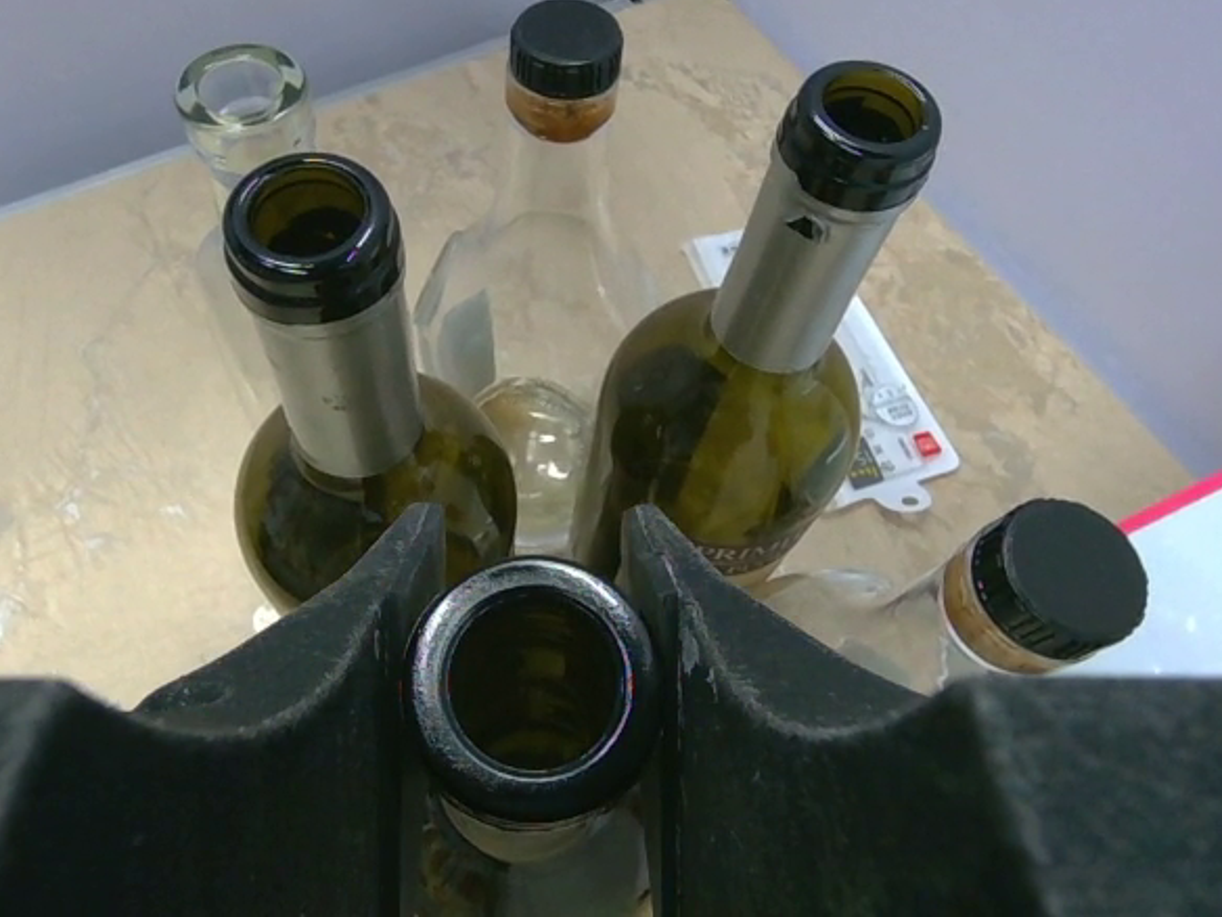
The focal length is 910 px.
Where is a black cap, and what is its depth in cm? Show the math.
Pixel: (568, 38)
Opposite edges: (509, 49), (622, 49)
Size in the image = 622 - 509 = 113 px
Real size ≈ 2.8 cm
Distance from the camera = focal length × real size / size in the image = 910 × 2.8 / 113 = 22.5 cm
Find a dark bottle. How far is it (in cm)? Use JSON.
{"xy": [530, 687], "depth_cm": 11.3}
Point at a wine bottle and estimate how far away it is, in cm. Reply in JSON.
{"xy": [727, 409], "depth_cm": 22.8}
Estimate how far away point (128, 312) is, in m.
0.48
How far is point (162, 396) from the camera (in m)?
0.46
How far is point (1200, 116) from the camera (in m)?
0.40
